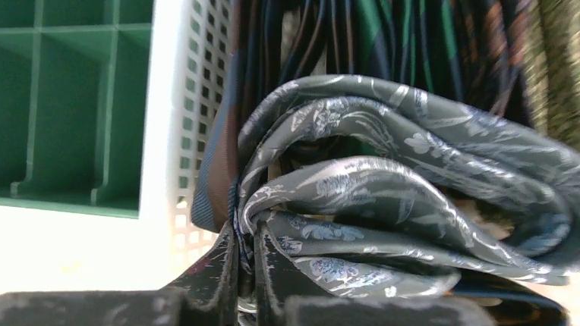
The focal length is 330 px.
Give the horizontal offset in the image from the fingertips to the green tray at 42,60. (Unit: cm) Left 14.2 centimeters
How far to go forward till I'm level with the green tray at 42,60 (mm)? 125 millimeters
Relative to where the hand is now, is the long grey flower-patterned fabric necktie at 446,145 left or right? Right
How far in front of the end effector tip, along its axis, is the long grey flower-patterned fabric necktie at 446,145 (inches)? 1.2 inches
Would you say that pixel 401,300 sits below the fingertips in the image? Yes
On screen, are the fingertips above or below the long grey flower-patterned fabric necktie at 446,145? Below
